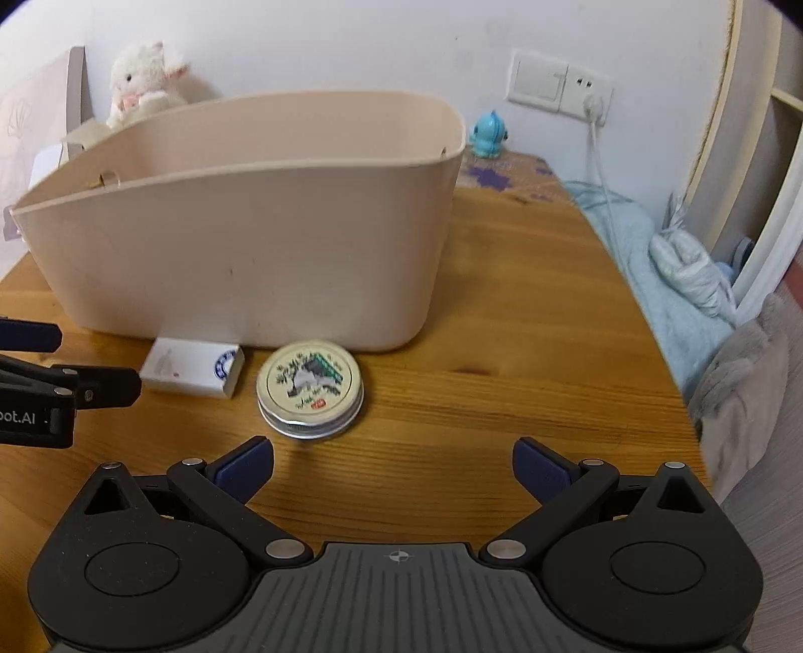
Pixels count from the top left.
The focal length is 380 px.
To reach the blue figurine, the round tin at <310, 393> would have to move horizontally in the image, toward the right.
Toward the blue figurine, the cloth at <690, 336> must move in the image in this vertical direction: up.
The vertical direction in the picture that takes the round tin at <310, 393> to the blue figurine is up.
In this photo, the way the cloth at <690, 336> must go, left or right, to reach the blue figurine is left.
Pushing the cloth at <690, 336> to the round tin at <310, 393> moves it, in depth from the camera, closer
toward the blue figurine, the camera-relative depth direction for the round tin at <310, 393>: farther
